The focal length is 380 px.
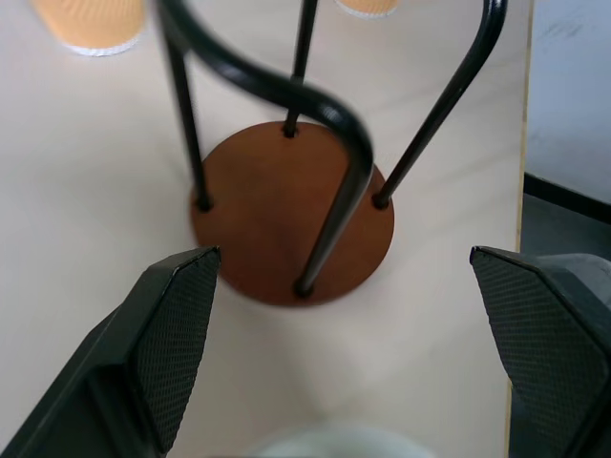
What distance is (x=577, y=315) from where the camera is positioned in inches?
2.56

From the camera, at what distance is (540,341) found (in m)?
0.074

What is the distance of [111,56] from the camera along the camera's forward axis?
0.236 metres

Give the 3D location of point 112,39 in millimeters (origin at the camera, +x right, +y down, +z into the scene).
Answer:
(-116, -115, 222)

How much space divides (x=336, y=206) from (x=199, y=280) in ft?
0.139

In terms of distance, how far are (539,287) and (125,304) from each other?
80mm

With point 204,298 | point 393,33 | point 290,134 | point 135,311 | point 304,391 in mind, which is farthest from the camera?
point 393,33

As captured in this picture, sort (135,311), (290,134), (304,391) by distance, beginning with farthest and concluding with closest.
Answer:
(290,134) > (304,391) > (135,311)

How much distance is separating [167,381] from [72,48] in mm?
243

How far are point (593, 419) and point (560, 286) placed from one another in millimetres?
23

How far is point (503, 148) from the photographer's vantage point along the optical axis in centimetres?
24.4

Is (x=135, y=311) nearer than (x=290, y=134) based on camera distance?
Yes

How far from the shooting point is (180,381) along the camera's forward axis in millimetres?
76

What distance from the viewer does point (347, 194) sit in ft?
0.322

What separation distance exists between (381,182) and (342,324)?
8.4 cm

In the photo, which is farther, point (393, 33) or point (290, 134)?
point (393, 33)

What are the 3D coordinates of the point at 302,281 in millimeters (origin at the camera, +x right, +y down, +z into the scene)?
(-2, 23, 172)

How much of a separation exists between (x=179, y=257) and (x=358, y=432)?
127 millimetres

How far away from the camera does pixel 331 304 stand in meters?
0.190

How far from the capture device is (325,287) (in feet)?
0.614

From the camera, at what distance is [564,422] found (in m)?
0.067

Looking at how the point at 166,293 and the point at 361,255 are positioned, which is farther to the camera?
the point at 361,255

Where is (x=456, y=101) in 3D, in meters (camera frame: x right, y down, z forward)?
(0.051, -0.044, 0.127)
